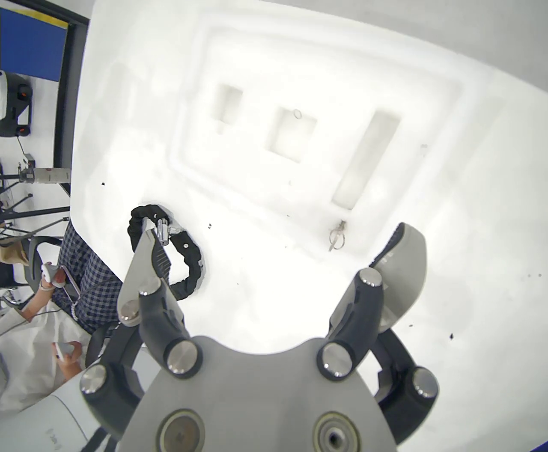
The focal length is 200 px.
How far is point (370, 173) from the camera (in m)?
0.19
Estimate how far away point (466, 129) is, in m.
0.17
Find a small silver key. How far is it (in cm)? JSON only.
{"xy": [335, 238], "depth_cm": 21.6}
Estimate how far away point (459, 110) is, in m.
0.15
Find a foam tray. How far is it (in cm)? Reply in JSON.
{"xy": [299, 77], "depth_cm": 20.4}
